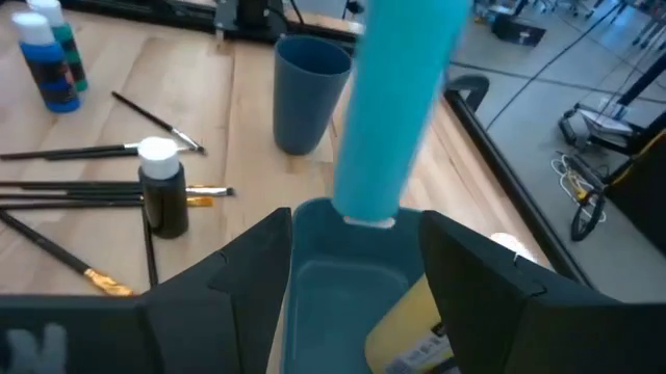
1. Is the teal bottle seen at (58, 26) within 600 mm of the gripper's fingertips in a straight line? Answer yes or no.
Yes.
2. Give the sideways direction in the photo in which the dark-handled paintbrush seen at (100, 279) must be moved to align with the gripper.
Right.
3. Which direction on screen, down or up, brings the dark-handled paintbrush seen at (100, 279) to the teal bottle seen at (58, 26)?
Up.
4. Does a forward move of 240 mm leave the gripper's fingertips short of the dark-handled paintbrush seen at (100, 279)? Answer yes or no.
No.
